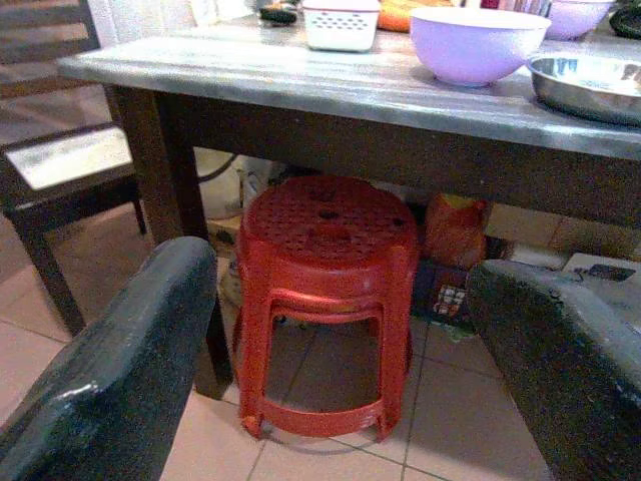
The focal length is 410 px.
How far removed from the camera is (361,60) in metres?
0.511

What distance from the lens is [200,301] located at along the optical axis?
8.8 centimetres

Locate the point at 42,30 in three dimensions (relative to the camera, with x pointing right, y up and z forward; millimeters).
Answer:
(-675, 502, 969)

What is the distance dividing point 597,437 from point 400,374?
706 millimetres

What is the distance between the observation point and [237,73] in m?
0.436

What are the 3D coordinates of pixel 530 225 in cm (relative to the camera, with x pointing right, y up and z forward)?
(44.5, 3.2, 88.3)

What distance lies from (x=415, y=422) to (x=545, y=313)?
35.30 inches

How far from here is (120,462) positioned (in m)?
0.060

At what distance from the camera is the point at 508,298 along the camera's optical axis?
0.087 meters

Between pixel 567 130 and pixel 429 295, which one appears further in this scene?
pixel 429 295

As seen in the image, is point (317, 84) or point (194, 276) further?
point (317, 84)

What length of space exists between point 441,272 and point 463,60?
0.698 metres

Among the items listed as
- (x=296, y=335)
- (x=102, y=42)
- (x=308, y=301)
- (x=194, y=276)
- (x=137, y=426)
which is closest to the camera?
(x=137, y=426)

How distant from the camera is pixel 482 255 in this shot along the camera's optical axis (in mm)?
992

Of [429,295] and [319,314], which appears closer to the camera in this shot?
[319,314]

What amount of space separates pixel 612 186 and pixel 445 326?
31.16 inches

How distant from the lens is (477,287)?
101 mm

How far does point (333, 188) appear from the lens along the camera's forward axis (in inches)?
29.32

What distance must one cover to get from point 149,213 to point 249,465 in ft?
1.736

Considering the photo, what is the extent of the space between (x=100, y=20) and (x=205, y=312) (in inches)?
56.41

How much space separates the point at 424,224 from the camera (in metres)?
1.031

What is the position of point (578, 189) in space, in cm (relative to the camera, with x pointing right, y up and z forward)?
(22.9, 4.6, 36.8)

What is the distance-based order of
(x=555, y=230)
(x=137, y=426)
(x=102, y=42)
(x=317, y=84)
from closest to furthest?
(x=137, y=426)
(x=317, y=84)
(x=555, y=230)
(x=102, y=42)
